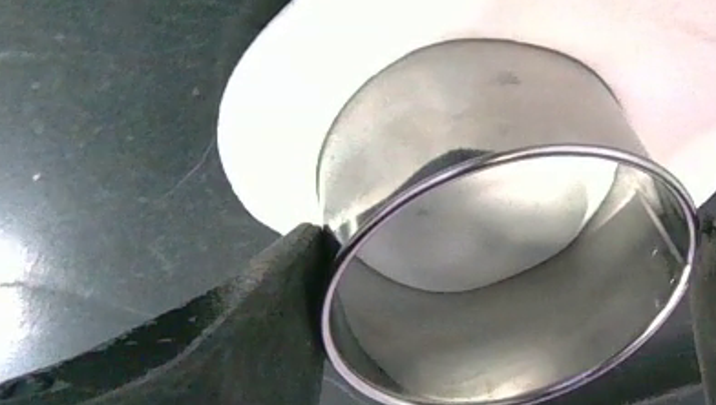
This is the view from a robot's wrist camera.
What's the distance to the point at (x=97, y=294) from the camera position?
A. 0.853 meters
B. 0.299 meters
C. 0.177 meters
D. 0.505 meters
C.

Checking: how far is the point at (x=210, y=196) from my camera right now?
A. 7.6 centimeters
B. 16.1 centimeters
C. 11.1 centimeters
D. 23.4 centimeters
B.

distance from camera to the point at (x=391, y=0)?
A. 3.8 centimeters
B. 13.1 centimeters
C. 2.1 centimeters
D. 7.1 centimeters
B.

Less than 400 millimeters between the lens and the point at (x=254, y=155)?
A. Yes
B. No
A.

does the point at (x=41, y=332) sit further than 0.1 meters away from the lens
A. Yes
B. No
A.

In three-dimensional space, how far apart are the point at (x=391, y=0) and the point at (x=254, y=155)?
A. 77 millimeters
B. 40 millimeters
B.

